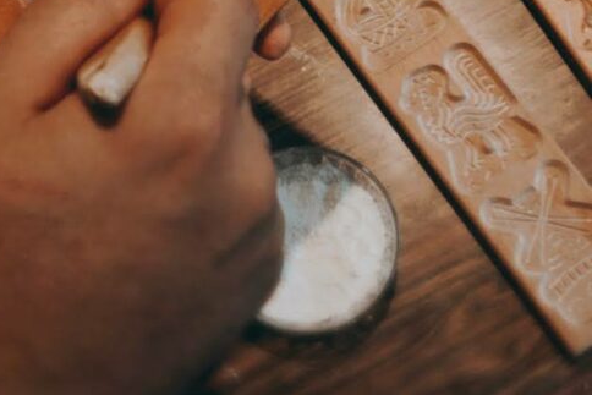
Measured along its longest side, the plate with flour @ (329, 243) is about 3.0 inches.
